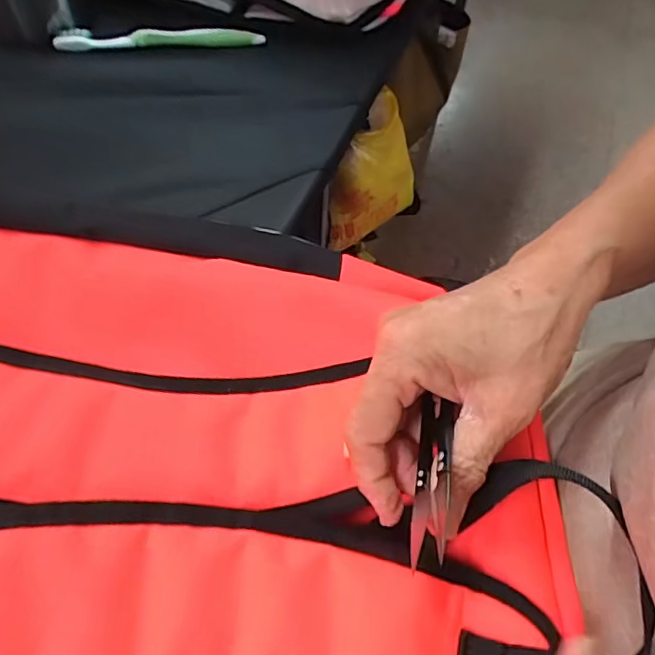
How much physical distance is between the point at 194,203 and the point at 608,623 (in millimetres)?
346

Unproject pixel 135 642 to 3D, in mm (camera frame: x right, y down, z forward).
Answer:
(-70, 115, 194)

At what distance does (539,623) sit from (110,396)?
22.3cm

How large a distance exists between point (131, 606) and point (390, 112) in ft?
2.164

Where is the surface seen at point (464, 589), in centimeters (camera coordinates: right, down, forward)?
(6.1, 11.6, 23.4)

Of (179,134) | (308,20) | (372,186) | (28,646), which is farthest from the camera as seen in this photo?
(372,186)

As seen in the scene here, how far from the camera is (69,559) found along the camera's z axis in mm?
199

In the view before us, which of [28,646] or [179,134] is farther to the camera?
[179,134]

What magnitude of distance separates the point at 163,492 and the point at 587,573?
0.652 feet

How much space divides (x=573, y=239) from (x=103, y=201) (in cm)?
31.7

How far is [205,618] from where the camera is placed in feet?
0.671

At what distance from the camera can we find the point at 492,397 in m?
0.212

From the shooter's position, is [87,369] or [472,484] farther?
[87,369]

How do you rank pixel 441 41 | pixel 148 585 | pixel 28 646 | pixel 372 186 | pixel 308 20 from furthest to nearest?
pixel 441 41, pixel 372 186, pixel 308 20, pixel 148 585, pixel 28 646

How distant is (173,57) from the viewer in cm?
48.6

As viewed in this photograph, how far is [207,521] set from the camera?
22.5 cm

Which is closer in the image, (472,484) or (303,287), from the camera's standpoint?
(472,484)

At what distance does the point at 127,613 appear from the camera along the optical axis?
7.76 inches

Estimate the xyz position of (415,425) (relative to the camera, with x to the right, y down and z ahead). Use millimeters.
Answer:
(42, 47, 254)

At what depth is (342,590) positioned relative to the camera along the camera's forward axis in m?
0.224

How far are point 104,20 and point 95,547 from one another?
52.5cm

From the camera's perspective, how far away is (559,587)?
0.244 metres

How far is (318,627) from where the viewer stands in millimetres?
214
